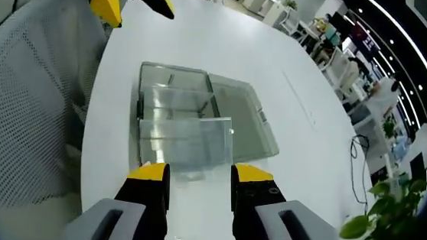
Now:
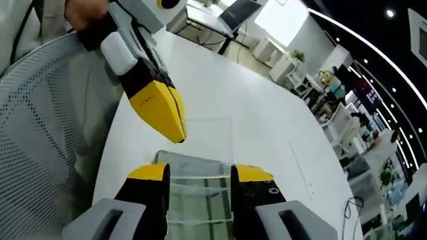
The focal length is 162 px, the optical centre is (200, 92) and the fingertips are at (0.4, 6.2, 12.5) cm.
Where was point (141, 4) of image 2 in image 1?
out of view
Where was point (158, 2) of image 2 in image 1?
out of view
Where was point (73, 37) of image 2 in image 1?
out of view
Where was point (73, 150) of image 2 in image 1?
[67, 81]
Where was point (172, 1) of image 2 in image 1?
out of view
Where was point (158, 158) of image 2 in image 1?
[142, 74]
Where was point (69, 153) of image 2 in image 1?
[63, 84]
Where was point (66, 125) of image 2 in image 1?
[60, 58]
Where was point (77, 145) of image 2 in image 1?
[71, 77]
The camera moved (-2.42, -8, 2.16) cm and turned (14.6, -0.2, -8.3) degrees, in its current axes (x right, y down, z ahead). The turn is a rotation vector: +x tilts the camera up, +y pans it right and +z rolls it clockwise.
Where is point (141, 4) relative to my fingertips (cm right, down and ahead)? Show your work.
In image 1: out of view, so can't triangulate
Depth: about 13.1 cm
Right of the camera: about -5.7 cm
Down from the camera: about -8.4 cm
From the fingertips = (right, down, depth) - fingertips = (-5.7, -8.4, 13.1) - (0.4, 6.2, 12.5) = (-6.1, -14.6, 0.6) cm
Between the fingers? no
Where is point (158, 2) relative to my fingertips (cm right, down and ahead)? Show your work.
In image 1: out of view, so can't triangulate
Depth: about 13.9 cm
Right of the camera: about -4.3 cm
Down from the camera: about -9.0 cm
From the fingertips = (right, down, depth) - fingertips = (-4.3, -9.0, 13.9) - (0.4, 6.2, 12.5) = (-4.7, -15.2, 1.4) cm
Between the fingers? no
